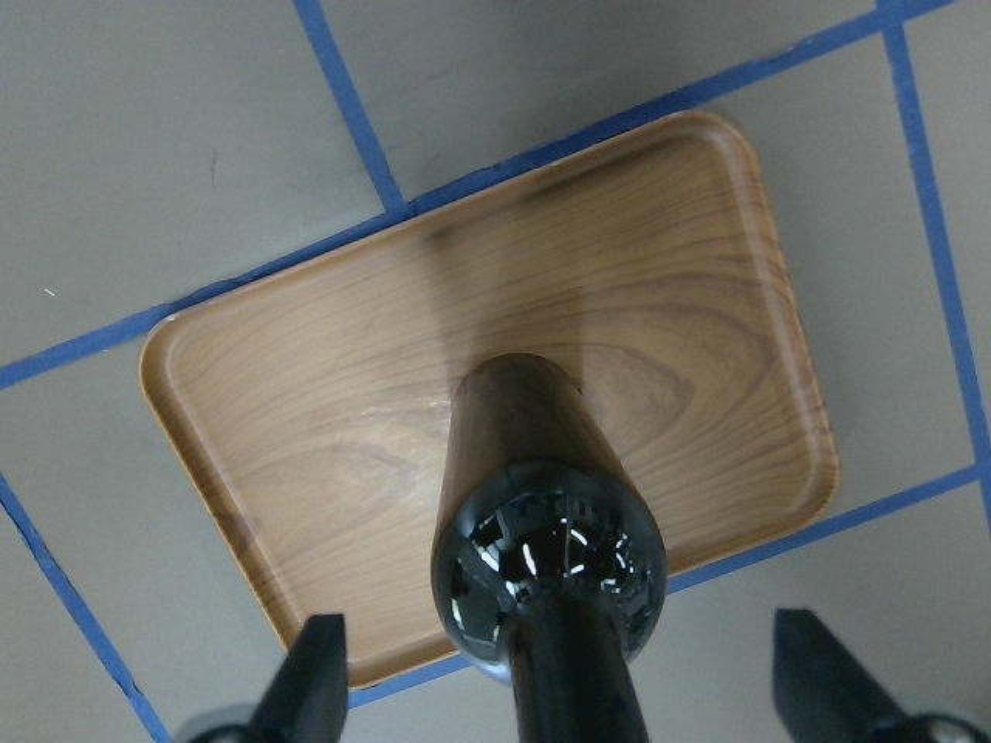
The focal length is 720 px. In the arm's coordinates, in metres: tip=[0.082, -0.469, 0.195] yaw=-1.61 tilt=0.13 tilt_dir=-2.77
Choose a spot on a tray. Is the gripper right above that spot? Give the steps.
Tray: pixel (624, 262)
Going straight down, the gripper lands at: (540, 562)
Gap right in the image ≈ 0.059 m
Gap up in the image ≈ 0.065 m
Image right, in the arm's axes = (cos(yaw), sin(yaw)) = (cos(-1.61), sin(-1.61)) = (-0.039, -0.999)
Image up, in the arm's axes = (-sin(yaw), cos(yaw)) = (0.999, -0.039)
Move = gap right × image right + gap up × image up = 0.059 × (-0.039, -0.999) + 0.065 × (0.999, -0.039) = (0.063, -0.061) m
New position = tip + move = (0.082, -0.469) + (0.063, -0.061) = (0.145, -0.530) m
Length of the move = √(0.063² + (-0.061)²) = 0.088 m
Lined up (within 0.02 m)? 0.088 ≥ 0.02, so no
